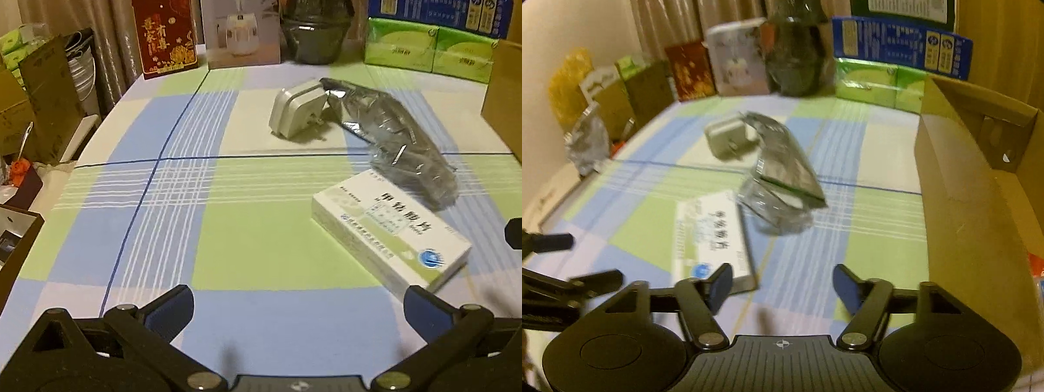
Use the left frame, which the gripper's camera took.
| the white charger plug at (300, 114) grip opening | 7.2 centimeters |
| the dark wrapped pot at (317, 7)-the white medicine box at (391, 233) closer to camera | the white medicine box |
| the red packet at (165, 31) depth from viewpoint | 45.2 centimeters |
